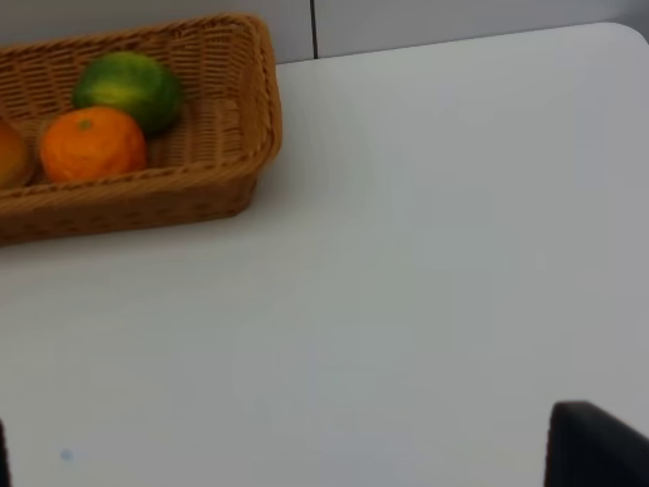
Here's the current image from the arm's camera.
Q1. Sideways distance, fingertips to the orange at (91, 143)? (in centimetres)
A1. left by 11.2 centimeters

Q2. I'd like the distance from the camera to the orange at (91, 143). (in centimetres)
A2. approximately 52.0 centimeters

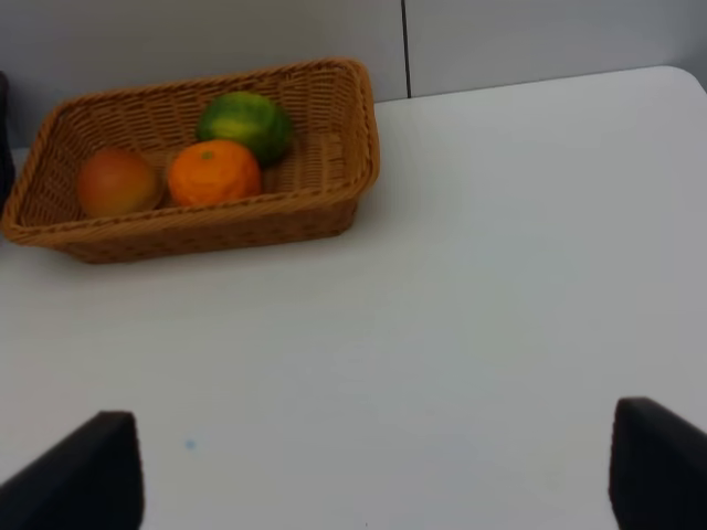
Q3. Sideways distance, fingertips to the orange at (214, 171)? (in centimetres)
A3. left by 11.0 centimeters

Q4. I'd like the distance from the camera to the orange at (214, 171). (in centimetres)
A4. approximately 52.0 centimeters

